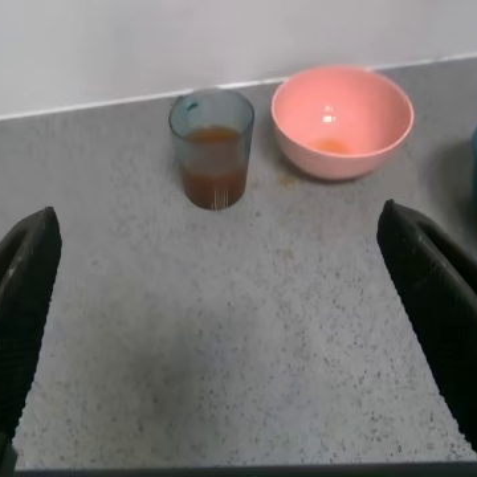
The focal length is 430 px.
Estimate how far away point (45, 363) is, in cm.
40.4
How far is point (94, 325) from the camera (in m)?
0.422
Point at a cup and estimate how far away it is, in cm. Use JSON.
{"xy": [213, 146], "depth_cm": 39.4}
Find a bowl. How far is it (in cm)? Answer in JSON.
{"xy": [341, 122], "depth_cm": 52.2}
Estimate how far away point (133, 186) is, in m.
0.522
